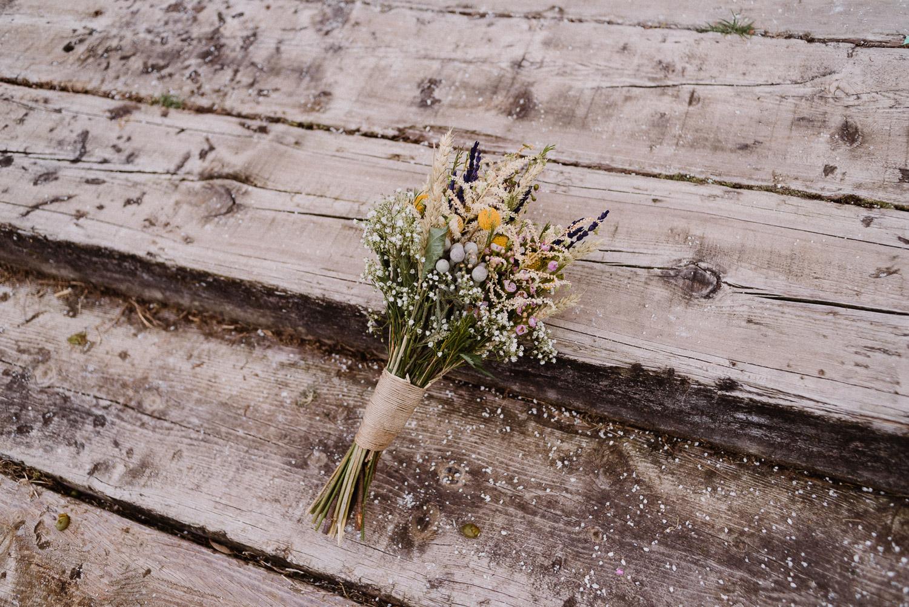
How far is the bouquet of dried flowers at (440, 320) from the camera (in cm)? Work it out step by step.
Edges: (479, 145), (337, 540)
Physical span ≈ 36.2 cm
Apparent span = √((479 - 337)² + (540 - 145)²) = 420 px
Focal length ≈ 1110 px
Distance from the camera = focal length · physical span / apparent span = 1110 · 36.2 / 420 = 95.7 cm
